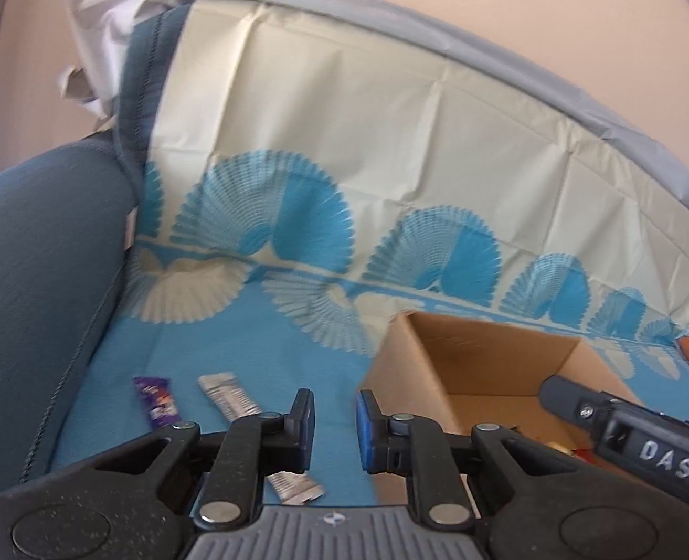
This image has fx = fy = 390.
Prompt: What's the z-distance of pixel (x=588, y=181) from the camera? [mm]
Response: 703 millimetres.

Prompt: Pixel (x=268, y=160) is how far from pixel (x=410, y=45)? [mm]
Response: 304 millimetres.

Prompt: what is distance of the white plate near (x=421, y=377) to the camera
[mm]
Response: I don't see any white plate in this image.

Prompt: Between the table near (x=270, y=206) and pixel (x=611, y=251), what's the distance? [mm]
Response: I can't see the table here.

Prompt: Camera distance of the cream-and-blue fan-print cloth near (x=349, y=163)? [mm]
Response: 574 millimetres.

